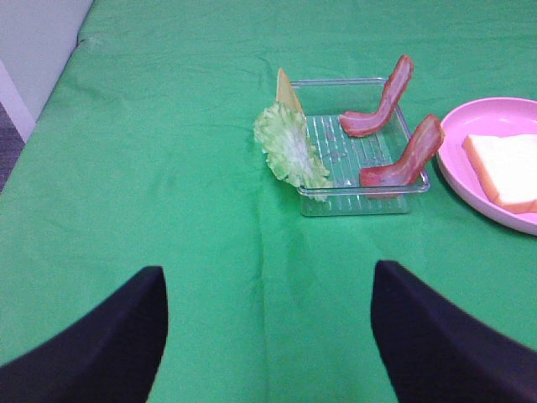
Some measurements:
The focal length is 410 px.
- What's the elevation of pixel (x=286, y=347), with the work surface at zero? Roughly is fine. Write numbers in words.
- Zero centimetres.
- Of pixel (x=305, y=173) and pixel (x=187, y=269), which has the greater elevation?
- Pixel (x=305, y=173).
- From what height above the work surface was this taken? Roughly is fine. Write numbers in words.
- Thirty-six centimetres.
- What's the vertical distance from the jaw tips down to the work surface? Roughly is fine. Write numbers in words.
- Twenty-five centimetres.
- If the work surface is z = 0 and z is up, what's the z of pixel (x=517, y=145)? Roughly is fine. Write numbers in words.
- Three centimetres.
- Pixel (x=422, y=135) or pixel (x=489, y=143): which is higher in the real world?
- Pixel (x=422, y=135).
